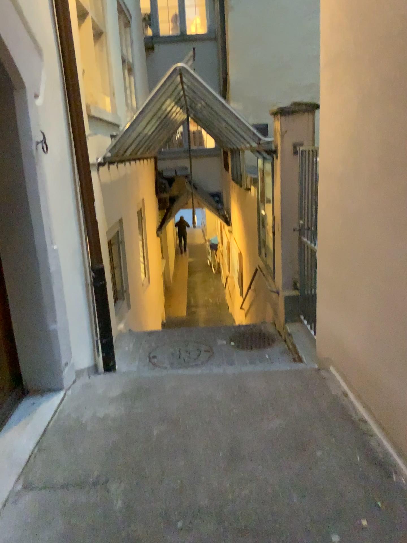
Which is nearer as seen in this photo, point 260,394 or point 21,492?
point 21,492

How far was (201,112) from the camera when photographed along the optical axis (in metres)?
4.60

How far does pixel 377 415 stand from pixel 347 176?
4.11 feet

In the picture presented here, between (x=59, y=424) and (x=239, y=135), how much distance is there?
3.41 metres

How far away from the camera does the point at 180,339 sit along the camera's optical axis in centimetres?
485

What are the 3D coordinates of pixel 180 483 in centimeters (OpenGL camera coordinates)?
(-10, -93, -191)

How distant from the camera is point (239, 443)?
2180mm

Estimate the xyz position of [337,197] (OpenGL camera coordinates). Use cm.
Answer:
(80, 40, -266)

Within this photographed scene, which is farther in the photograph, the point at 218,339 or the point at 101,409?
the point at 218,339

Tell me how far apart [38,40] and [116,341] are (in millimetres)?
2971

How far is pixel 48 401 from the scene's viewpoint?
2.67 m

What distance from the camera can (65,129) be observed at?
3240 millimetres

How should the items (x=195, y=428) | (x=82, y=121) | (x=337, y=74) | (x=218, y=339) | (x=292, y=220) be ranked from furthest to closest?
(x=218, y=339) > (x=292, y=220) > (x=82, y=121) > (x=337, y=74) > (x=195, y=428)

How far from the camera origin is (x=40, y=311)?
269 cm

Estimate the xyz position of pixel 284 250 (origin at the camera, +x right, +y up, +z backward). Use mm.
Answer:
(839, 157, -4625)

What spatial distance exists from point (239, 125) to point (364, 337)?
3.06 m

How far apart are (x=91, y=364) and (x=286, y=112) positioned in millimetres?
2838

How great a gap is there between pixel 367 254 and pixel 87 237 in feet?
7.46

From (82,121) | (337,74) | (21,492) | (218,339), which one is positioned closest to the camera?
(21,492)

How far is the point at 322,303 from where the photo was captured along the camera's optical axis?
303 cm

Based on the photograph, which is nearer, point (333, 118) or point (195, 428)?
point (195, 428)

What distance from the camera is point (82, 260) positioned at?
11.9 ft

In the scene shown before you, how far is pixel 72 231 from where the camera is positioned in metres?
3.46
